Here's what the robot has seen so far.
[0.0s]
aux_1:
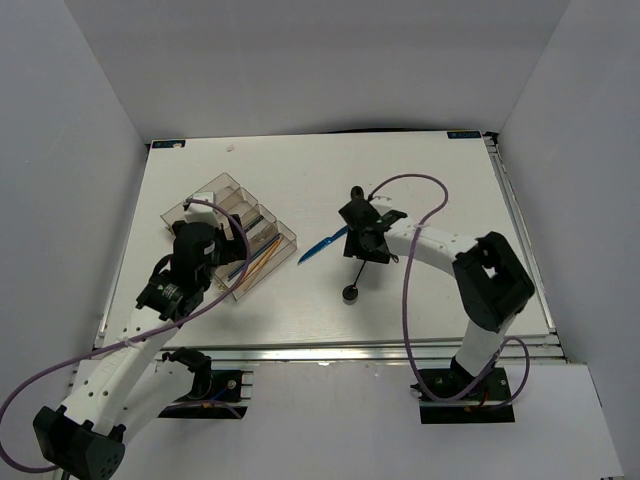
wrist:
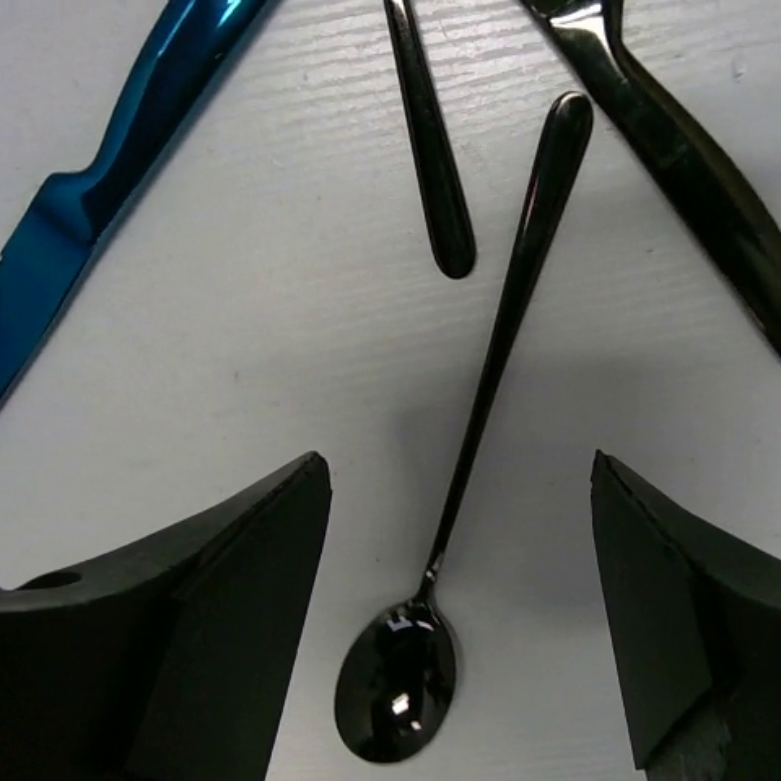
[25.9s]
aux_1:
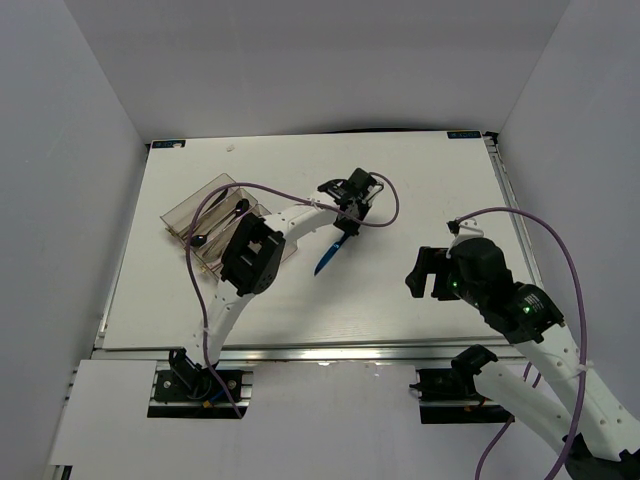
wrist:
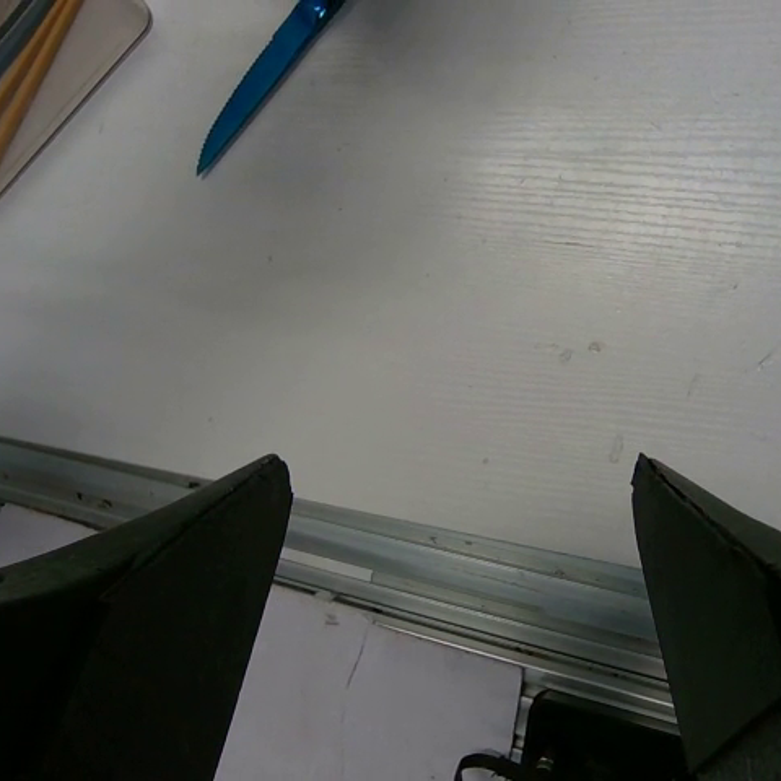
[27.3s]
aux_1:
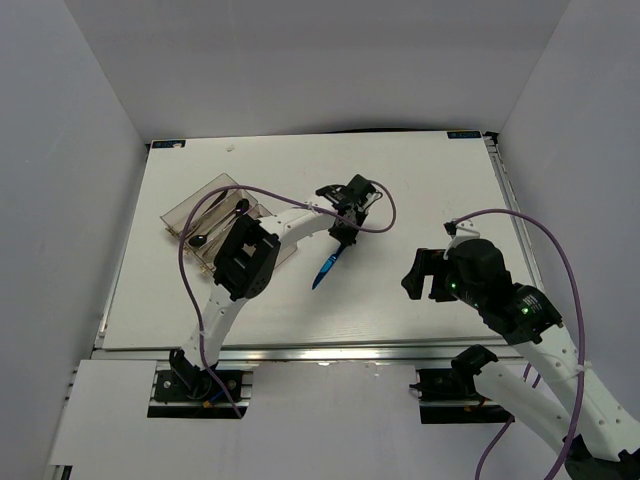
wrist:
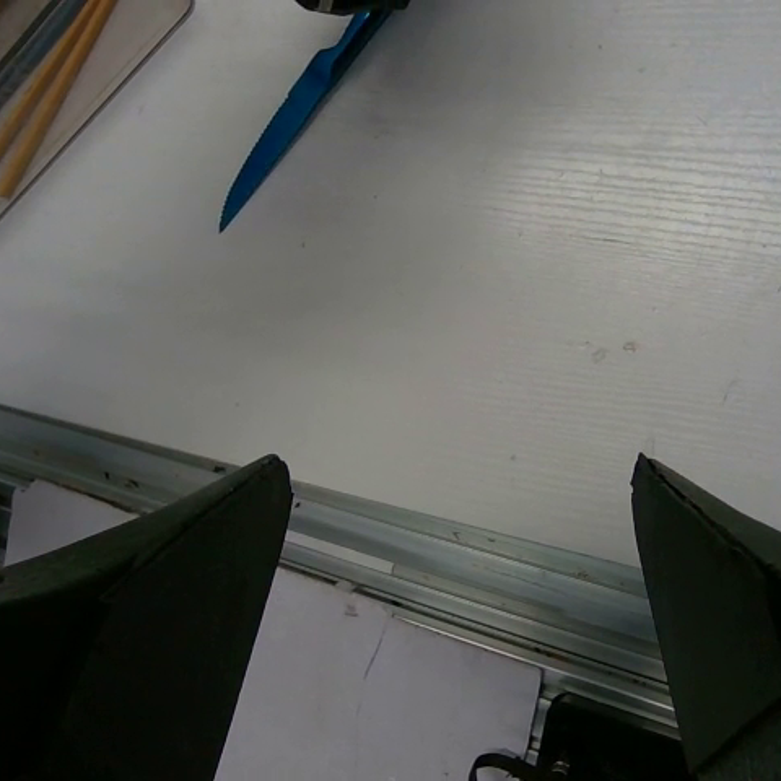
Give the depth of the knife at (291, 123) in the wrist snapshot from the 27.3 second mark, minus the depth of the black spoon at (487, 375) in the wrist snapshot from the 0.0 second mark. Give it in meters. 0.179 m
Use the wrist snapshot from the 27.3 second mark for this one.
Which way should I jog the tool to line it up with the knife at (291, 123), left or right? Left
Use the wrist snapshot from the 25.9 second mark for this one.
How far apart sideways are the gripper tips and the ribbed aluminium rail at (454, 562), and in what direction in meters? 0.012 m to the left
